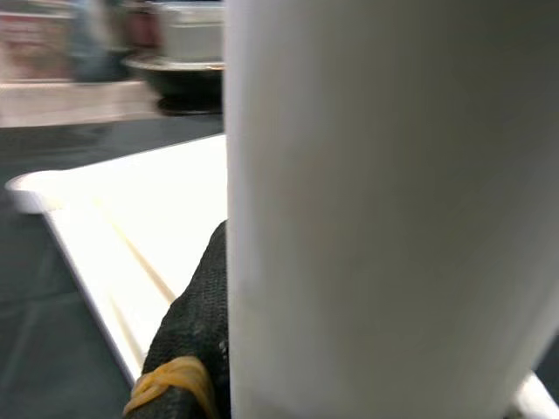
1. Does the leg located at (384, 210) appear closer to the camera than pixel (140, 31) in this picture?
Yes
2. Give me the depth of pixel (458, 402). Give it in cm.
6.5 centimeters
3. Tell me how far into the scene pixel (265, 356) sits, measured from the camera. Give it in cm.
6.5 centimeters
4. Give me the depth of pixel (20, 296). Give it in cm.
27.3 centimeters
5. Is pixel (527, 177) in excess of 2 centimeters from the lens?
Yes
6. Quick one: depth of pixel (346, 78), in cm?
4.5 centimeters
